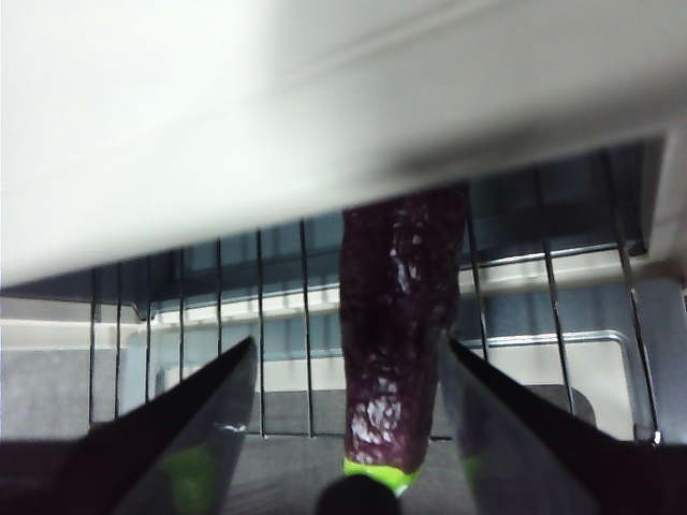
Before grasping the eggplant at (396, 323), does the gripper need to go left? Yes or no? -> No
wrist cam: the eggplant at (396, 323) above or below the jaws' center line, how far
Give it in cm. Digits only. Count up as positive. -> 0.5
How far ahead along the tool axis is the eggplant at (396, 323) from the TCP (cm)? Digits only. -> 0.5
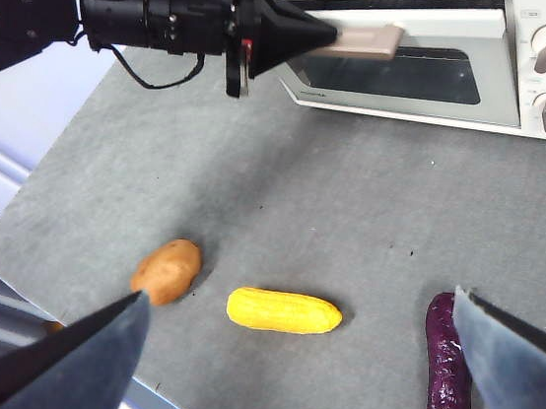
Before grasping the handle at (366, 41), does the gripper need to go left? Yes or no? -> No
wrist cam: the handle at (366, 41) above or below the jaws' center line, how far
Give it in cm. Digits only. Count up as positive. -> 7.3
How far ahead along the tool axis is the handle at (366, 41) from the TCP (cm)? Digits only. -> 29.4
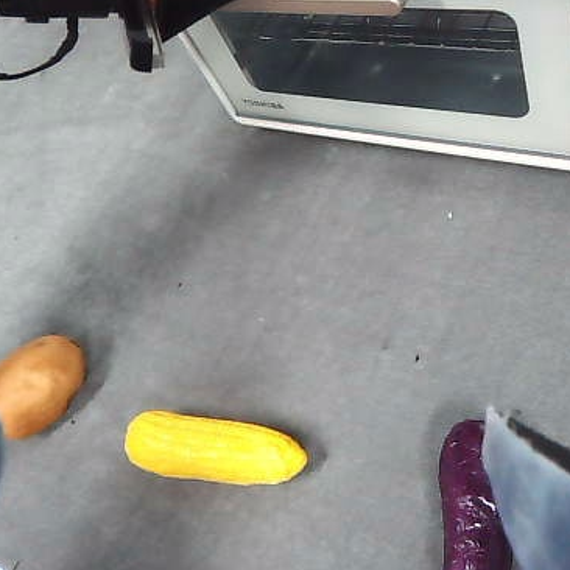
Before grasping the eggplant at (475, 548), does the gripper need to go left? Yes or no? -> No
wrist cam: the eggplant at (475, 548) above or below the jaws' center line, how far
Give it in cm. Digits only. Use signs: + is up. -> -18.9
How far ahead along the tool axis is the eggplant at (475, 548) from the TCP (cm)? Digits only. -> 18.5
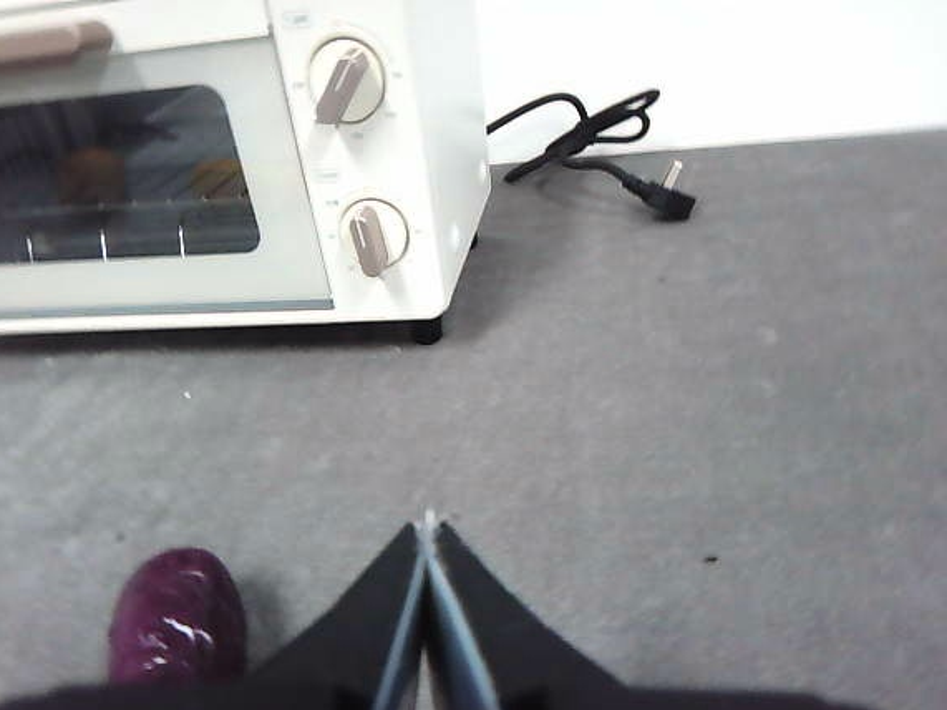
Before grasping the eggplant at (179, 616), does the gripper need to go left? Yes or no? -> Yes
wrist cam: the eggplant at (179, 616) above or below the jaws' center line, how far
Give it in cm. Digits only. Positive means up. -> -8.2
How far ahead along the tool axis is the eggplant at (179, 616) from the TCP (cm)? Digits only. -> 8.5
